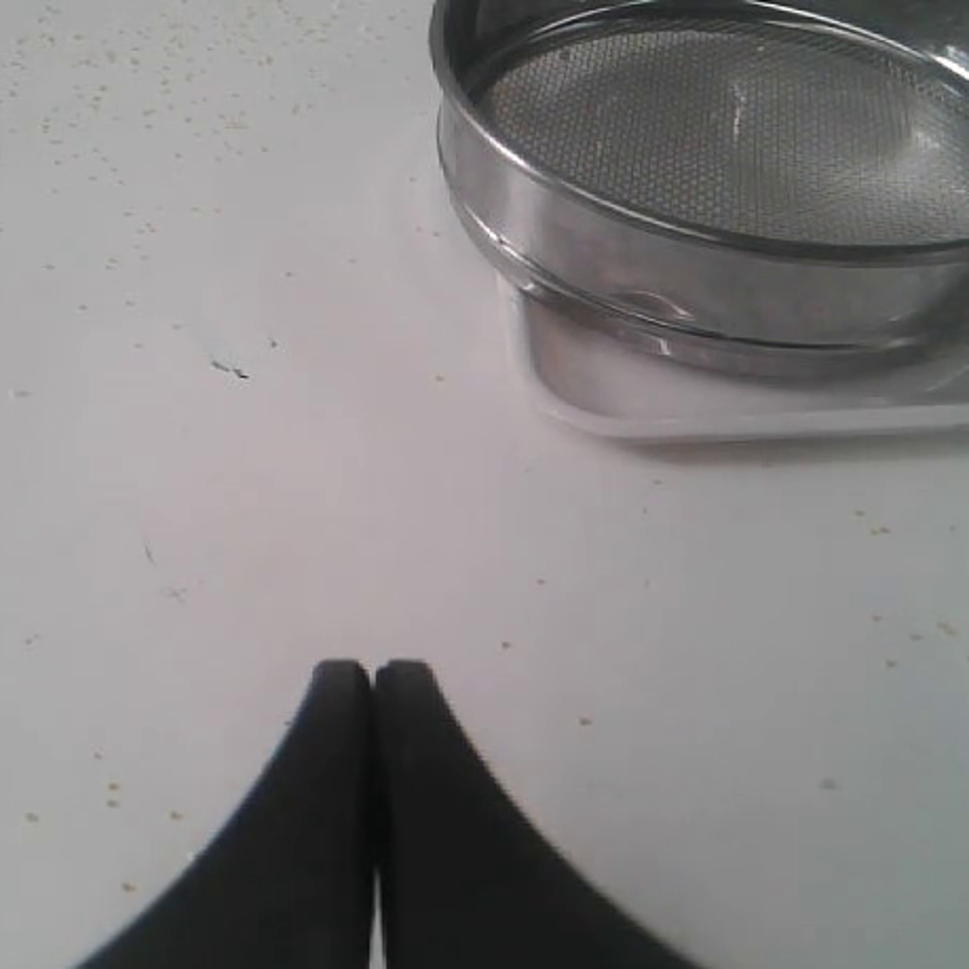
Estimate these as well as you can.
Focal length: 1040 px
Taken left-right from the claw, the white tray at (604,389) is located 7.2cm to the right.
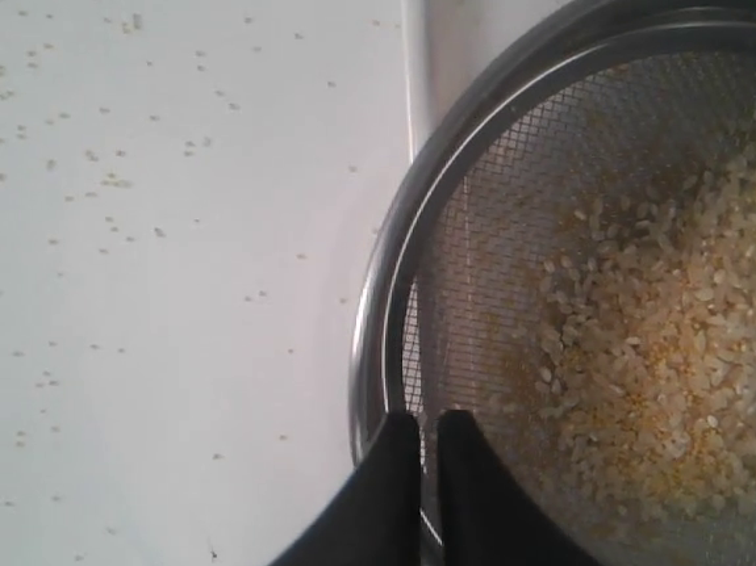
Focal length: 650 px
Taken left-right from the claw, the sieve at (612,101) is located 5.6cm to the right.
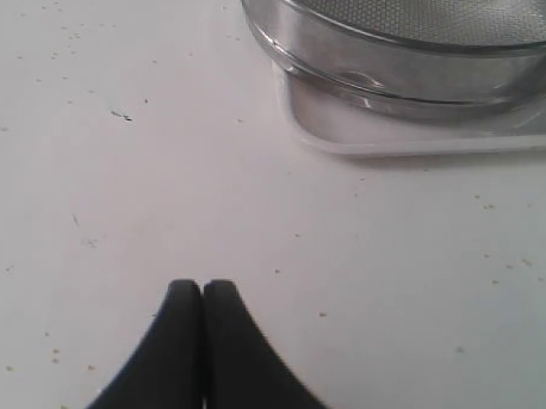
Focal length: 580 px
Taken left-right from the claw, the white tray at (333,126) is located 7.2cm to the right.
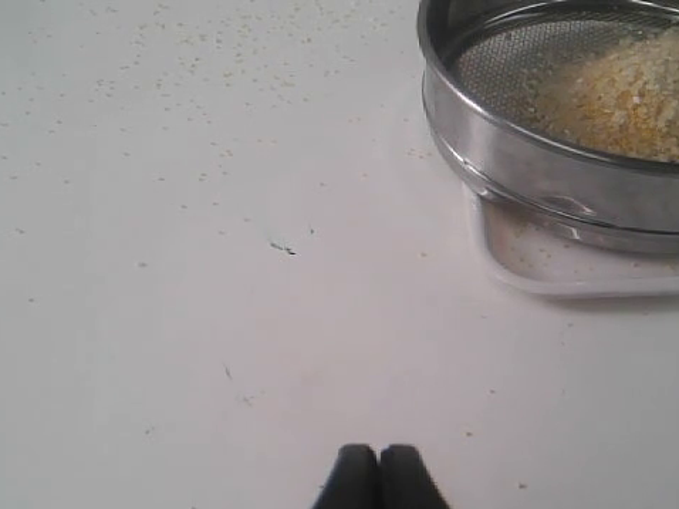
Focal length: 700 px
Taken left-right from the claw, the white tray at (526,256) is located 6.8cm to the right.
